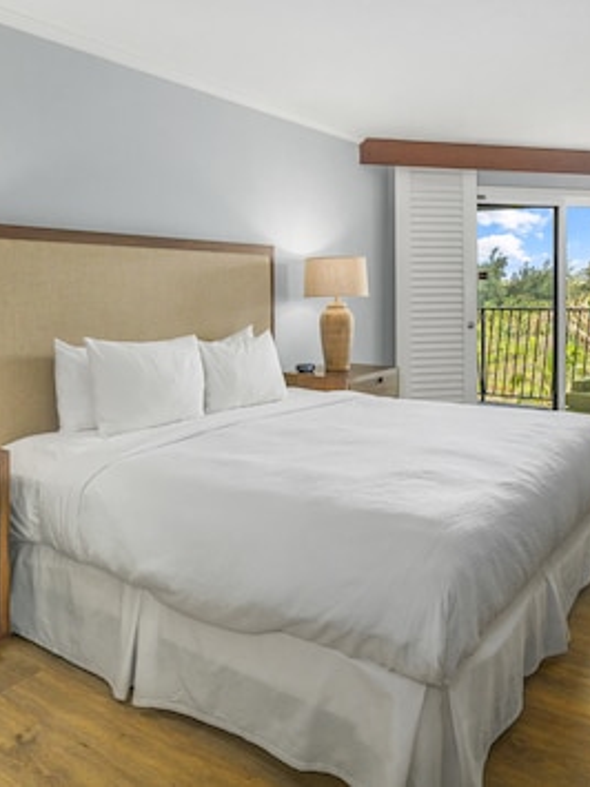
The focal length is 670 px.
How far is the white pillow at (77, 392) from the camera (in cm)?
284.8
